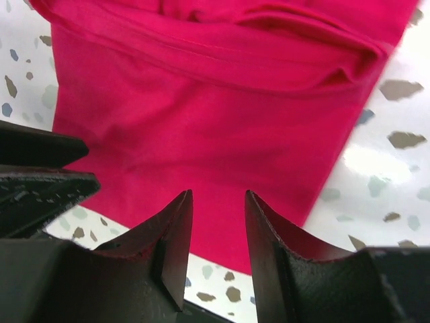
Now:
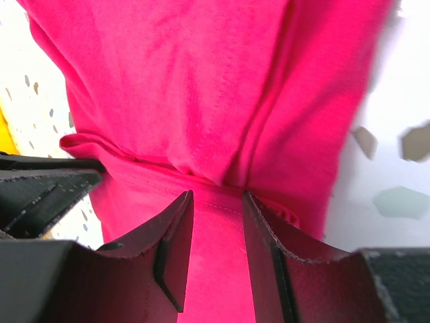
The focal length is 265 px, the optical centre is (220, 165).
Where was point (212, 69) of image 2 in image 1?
out of view
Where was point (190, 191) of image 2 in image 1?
moved
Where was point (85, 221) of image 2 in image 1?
[11, 98]
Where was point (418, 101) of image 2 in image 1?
out of view
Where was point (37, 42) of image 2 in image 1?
out of view
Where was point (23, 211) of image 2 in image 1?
out of view
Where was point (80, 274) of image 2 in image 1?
on the gripper
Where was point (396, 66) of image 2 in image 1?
out of view
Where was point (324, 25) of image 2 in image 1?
out of view
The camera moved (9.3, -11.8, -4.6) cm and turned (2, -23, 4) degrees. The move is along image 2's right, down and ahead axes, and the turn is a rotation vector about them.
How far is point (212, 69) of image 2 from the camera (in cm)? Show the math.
Same point in image 1: out of view, so can't triangulate
Depth ≈ 12.3 cm
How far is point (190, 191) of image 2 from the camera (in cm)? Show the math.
Same point in image 1: it moved, so can't triangulate
Depth ≈ 14.3 cm
